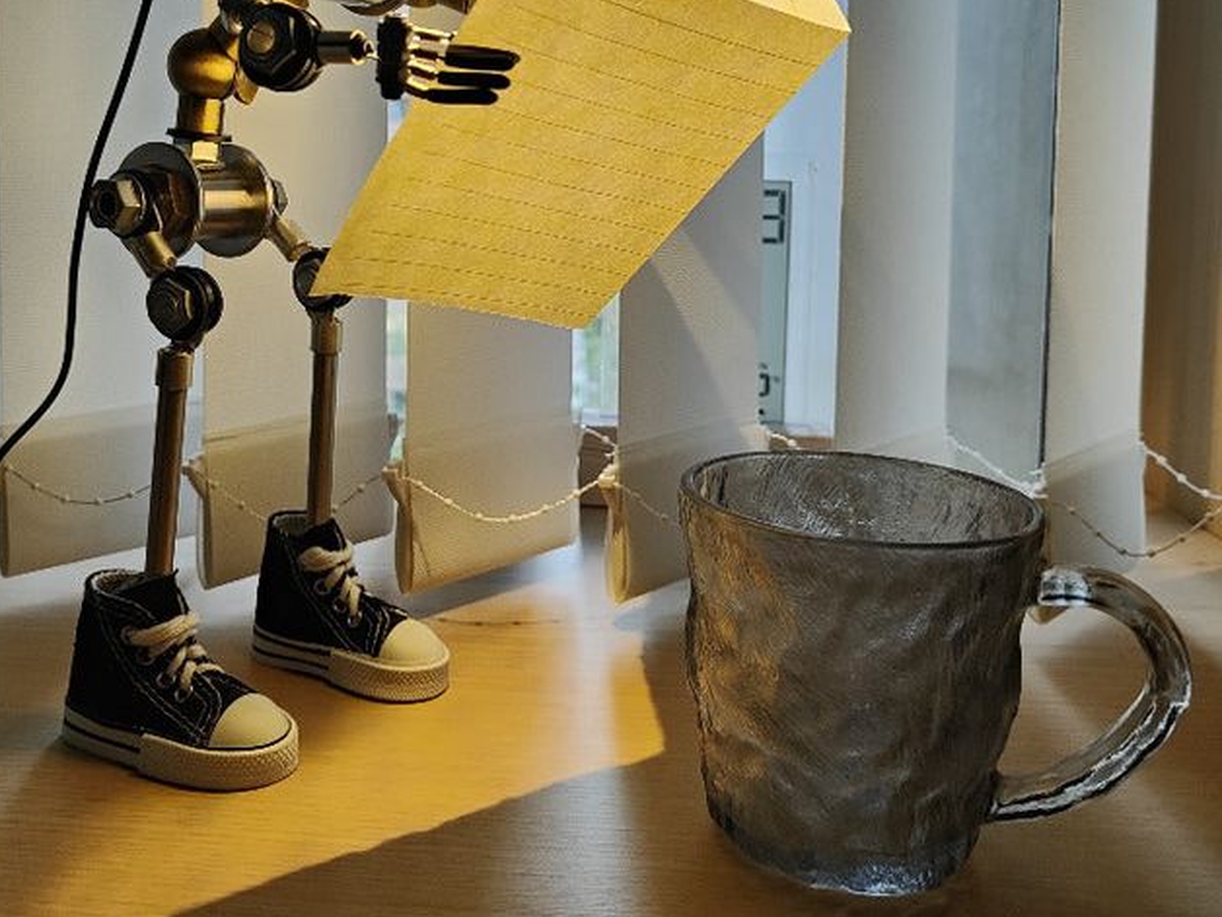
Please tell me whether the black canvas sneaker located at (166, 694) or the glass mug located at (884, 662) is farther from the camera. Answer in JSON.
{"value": "black canvas sneaker"}
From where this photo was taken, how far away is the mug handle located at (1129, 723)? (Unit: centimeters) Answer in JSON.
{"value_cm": 45.7}
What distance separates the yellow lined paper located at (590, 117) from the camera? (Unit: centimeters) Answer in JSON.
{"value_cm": 52.1}
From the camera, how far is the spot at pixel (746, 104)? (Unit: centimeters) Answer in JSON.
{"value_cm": 54.9}
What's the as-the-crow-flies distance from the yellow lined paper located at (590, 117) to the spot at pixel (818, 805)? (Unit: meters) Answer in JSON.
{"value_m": 0.179}
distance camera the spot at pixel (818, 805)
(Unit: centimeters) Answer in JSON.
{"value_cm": 46.2}
